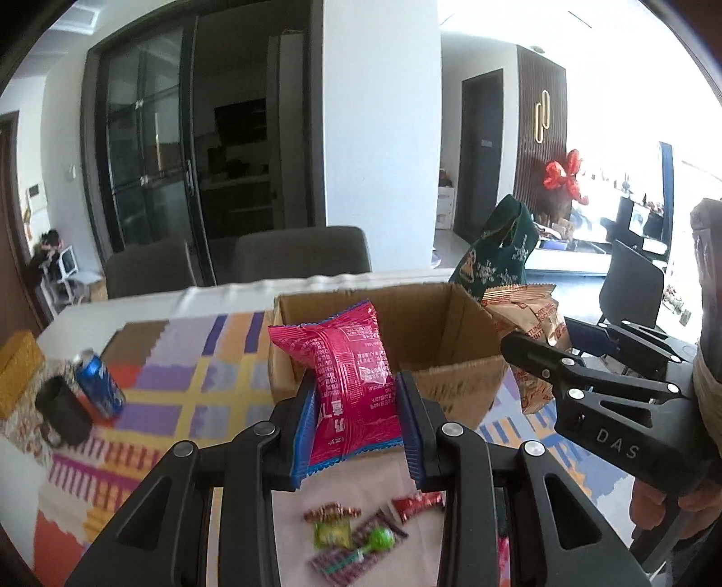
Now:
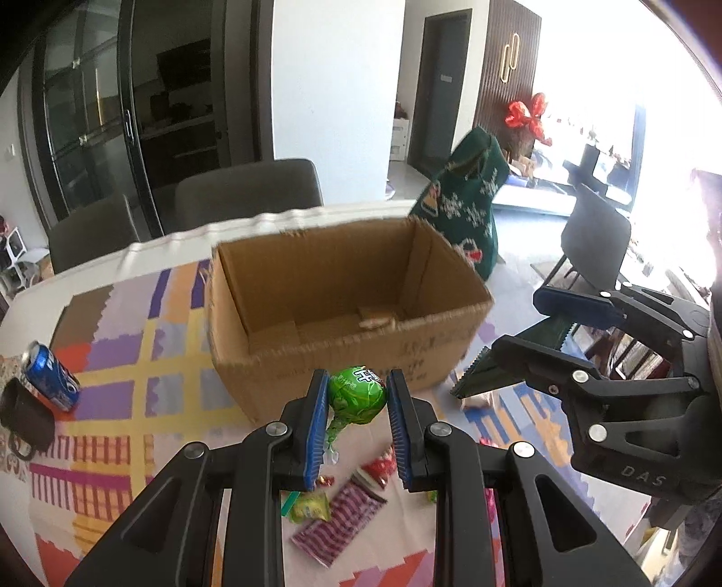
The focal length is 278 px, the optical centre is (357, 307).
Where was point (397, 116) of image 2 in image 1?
[442, 184]
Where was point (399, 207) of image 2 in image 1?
[440, 274]
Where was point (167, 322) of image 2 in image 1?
[220, 360]
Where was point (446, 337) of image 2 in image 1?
[472, 385]
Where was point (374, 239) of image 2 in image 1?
[415, 302]
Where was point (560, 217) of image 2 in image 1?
[600, 278]
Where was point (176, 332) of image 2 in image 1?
[228, 370]
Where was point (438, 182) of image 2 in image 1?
[474, 250]
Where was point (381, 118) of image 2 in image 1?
[427, 187]
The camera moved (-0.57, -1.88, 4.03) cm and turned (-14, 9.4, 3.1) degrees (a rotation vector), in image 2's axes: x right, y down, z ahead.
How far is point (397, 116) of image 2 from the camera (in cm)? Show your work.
In image 1: (442, 184)
Lens distortion: too large to triangulate
Depth: about 293.4 cm
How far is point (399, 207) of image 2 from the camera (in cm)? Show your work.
In image 1: (440, 274)
Lens distortion: small
Without the rotation = (440, 274) rotated by (14, -9.4, -3.1) degrees = (392, 201)
Disparity in x = 392 - 399 = -7 px, too small to triangulate
Depth: about 67.1 cm
